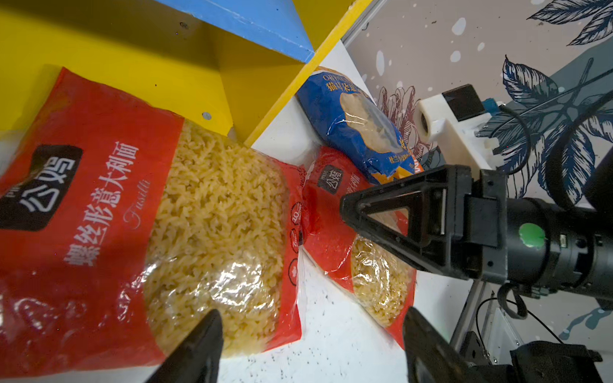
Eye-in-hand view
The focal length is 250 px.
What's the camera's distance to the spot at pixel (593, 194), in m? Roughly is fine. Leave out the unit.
0.15
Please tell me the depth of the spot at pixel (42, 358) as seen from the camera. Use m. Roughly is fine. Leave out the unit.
0.13
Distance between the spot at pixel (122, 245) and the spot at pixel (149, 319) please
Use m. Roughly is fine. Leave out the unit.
0.04
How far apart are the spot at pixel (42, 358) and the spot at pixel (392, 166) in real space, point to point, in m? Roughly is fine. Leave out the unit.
0.36
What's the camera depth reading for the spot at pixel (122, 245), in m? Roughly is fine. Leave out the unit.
0.15
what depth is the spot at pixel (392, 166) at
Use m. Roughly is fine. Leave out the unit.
0.36
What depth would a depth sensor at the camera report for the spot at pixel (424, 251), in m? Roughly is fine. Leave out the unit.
0.16
